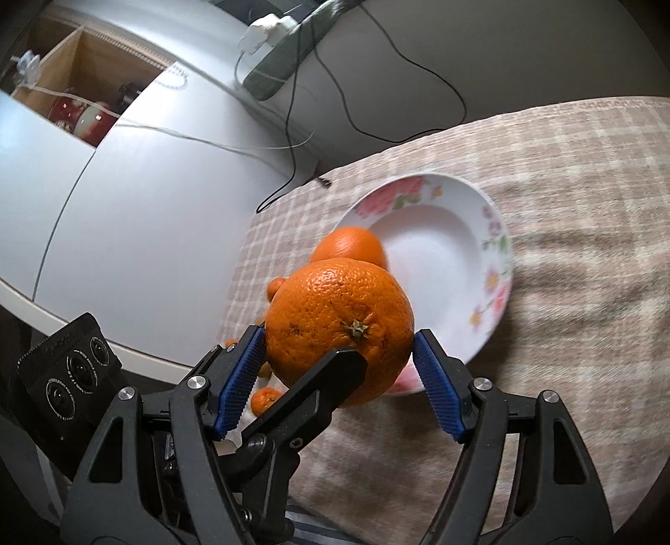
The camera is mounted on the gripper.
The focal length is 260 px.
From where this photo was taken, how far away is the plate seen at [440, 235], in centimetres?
19.5 centimetres from the camera.
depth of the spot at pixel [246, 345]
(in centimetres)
The spot at pixel [246, 345] sits about 9.6 centimetres away.
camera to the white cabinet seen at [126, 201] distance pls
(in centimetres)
Around 35.9 centimetres.
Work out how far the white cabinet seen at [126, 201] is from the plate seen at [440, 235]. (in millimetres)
About 518 millimetres apart.
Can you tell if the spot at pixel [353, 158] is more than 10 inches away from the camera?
yes
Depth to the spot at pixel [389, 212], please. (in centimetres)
The spot at pixel [389, 212] sits about 23.0 centimetres away.
